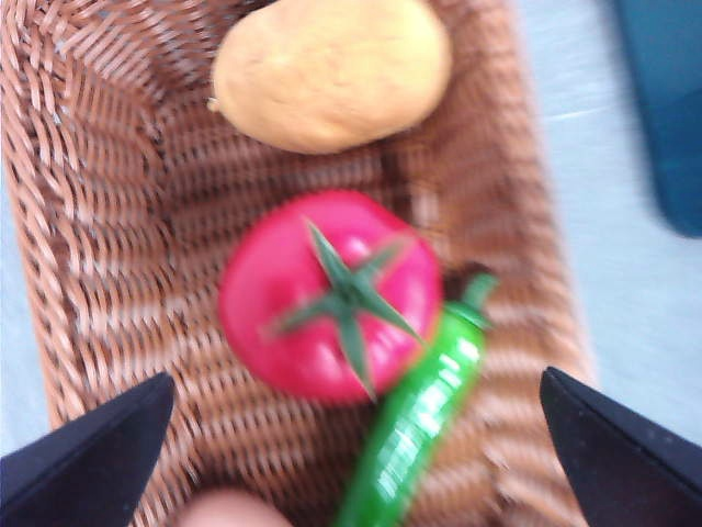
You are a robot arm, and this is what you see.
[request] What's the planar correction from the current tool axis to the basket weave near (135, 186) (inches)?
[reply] It's 4.0 in left and 1.0 in up in the gripper's frame.
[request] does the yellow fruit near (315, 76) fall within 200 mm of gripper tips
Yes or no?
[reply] Yes.
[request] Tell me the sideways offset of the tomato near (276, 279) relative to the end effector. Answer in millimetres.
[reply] Should be 29 mm left.
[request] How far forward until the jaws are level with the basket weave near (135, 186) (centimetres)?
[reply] Still 11.6 cm.
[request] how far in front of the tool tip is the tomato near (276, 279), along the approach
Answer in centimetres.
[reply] About 5.2 cm along the axis.
